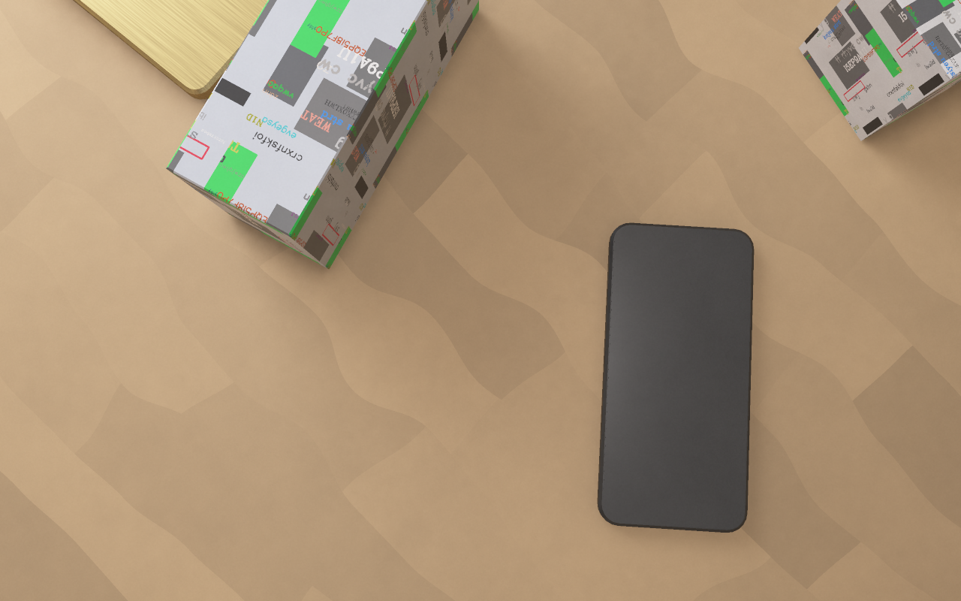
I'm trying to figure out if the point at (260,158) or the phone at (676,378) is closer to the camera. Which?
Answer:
the point at (260,158)
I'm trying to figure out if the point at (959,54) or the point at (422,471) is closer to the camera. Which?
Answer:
the point at (959,54)
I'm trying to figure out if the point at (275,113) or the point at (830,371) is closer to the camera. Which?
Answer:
the point at (275,113)
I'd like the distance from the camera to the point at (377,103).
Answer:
391 millimetres
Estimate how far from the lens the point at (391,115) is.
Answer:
423 millimetres
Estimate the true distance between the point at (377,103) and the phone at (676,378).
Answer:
209 millimetres
